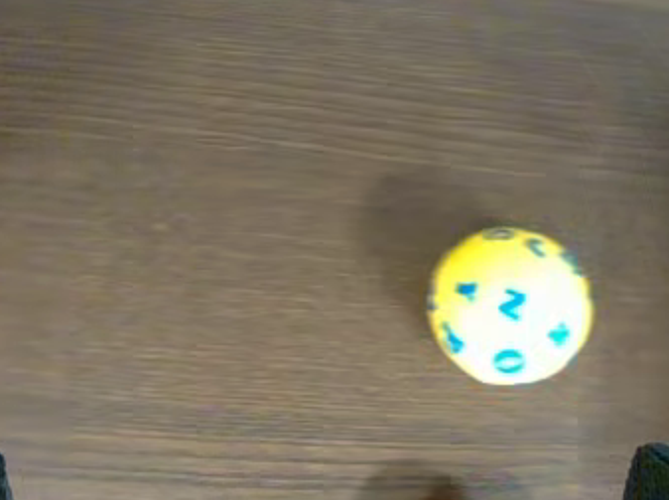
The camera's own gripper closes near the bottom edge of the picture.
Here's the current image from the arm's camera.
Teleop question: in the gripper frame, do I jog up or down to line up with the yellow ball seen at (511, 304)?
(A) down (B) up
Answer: (A)
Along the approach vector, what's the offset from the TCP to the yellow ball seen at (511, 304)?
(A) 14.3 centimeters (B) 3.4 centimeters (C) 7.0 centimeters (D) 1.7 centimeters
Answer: (A)
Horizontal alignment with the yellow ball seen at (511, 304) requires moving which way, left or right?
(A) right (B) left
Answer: (A)
